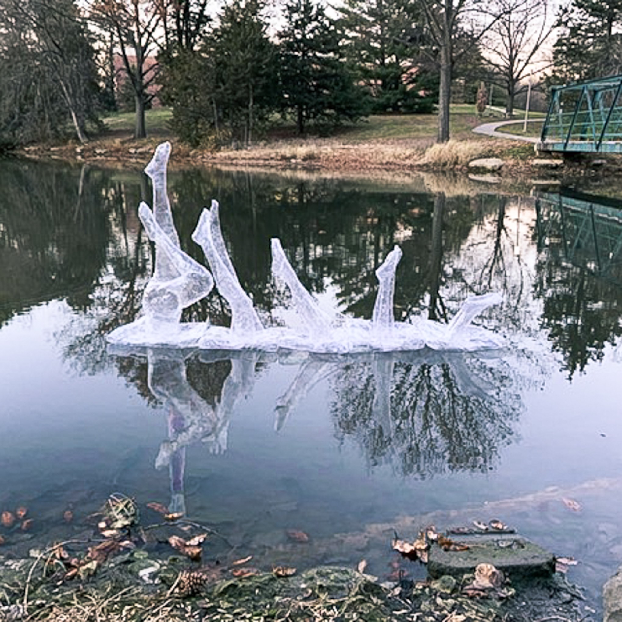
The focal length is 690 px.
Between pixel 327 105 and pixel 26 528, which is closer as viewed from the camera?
pixel 26 528

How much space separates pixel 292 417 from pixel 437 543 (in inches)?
77.3

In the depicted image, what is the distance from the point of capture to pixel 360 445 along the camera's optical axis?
4902mm

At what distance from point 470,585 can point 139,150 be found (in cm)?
3399

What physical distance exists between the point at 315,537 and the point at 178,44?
115 ft

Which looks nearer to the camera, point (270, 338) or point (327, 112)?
point (270, 338)

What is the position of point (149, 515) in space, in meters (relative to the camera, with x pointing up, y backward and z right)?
(-1.16, -3.92, -0.92)

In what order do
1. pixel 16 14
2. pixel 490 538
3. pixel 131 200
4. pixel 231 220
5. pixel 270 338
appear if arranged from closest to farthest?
pixel 490 538 < pixel 270 338 < pixel 231 220 < pixel 131 200 < pixel 16 14

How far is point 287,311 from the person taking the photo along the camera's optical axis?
27.1 ft

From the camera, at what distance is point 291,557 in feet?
11.7

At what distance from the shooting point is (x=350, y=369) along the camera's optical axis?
20.9 feet

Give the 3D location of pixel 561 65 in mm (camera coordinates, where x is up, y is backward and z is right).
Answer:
(13382, -37406, 13614)

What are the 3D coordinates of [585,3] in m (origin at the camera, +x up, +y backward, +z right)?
(15.60, -34.84, 13.92)

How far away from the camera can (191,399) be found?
18.6 ft

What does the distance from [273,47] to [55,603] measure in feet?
108

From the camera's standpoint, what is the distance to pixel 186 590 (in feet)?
10.3

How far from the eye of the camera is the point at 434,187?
20328 millimetres

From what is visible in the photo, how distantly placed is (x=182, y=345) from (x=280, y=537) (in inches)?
137

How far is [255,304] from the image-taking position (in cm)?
855

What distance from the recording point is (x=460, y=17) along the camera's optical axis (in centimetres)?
2811

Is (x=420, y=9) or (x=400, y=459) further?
(x=420, y=9)

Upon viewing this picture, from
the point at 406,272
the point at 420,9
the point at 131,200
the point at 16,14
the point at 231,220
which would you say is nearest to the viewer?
the point at 406,272

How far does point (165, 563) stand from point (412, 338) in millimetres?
4121
